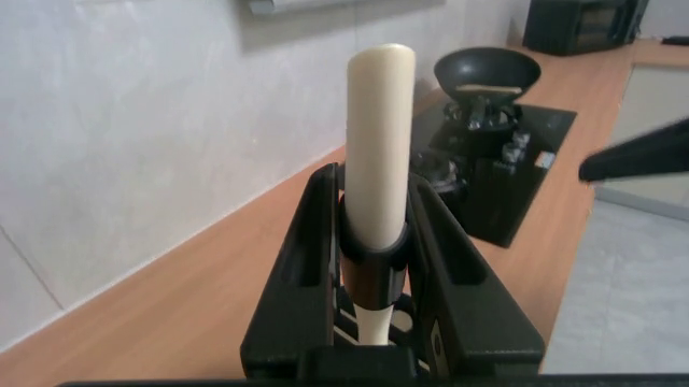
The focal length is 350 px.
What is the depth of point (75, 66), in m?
0.45
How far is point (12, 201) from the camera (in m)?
0.44
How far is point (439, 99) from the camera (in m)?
1.13
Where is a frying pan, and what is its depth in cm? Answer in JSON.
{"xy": [491, 73], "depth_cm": 103.9}
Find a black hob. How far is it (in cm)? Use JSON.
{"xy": [484, 157], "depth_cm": 82.9}
